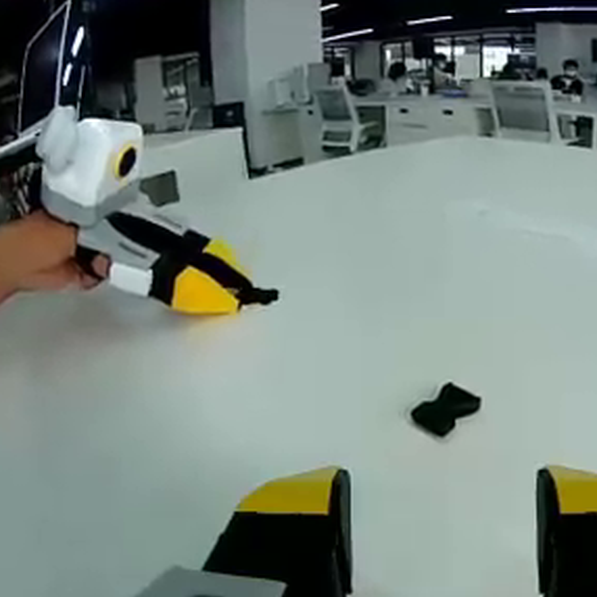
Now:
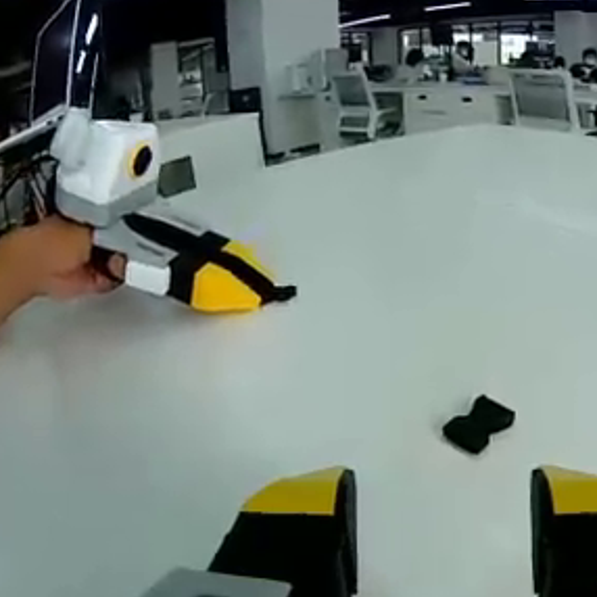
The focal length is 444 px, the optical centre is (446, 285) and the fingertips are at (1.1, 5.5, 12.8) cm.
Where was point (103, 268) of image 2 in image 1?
[87, 266]
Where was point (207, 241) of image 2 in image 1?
[189, 240]
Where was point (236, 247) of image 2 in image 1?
[218, 247]
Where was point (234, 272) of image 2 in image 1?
[215, 276]
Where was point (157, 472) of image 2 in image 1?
[141, 469]
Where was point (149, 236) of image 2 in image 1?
[131, 237]
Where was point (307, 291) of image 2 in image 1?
[287, 295]
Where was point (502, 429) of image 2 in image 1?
[468, 413]
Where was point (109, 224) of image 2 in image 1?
[94, 224]
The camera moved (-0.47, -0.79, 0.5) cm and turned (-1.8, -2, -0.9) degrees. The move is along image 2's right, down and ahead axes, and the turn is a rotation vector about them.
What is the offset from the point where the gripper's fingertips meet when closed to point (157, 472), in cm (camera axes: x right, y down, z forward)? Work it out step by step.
Match in image 1: (141, 469)
Lens distortion: significant, but it mostly cancels in the depth
Without the rotation = (141, 469) rotated by (1.8, 2, 0.9) degrees = (164, 444)
Disparity in y = 444 − 472 = -28 px
Pixels from centre = 444 − 285 = 159 px
Depth = (focal length × move down − pixels from centre × move ahead) / disparity = (444 × (-0.79) − 159 × 0.5) / (-28) = (-350.76 − 79.5) / (-28) = -430.26 / (-28) = 15.4 cm
Right of the camera ≈ -12.9 cm
Down from the camera ≈ 8.4 cm
Offset = (right, down, depth) − fingertips = (-12.9, 8.4, 15.4) − (1.1, 5.5, 12.8) = (-14.0, 2.9, 2.6) cm
Between the fingers? no
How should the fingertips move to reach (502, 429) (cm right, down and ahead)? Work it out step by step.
Match in image 1: (468, 413)
Lens distortion: too large to triangulate
Depth by eye ≈ 18.8 cm
Right of the camera ≈ 2.5 cm
Down from the camera ≈ 6.4 cm
Offset = (right, down, depth) − fingertips = (2.5, 6.4, 18.8) − (1.1, 5.5, 12.8) = (1.4, 0.9, 6.0) cm
Between the fingers? no
